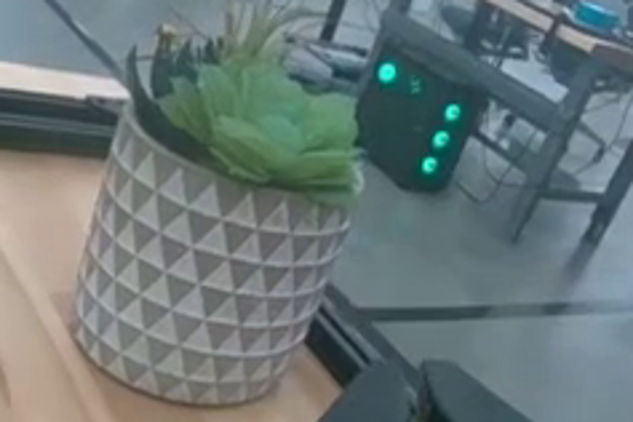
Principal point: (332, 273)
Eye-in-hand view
(1) Report the vector from the camera to the potted plant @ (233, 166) as three numbers in centimetres, with axes x right, y down, z forward.
Solution: (-4.3, -4.6, 39.7)
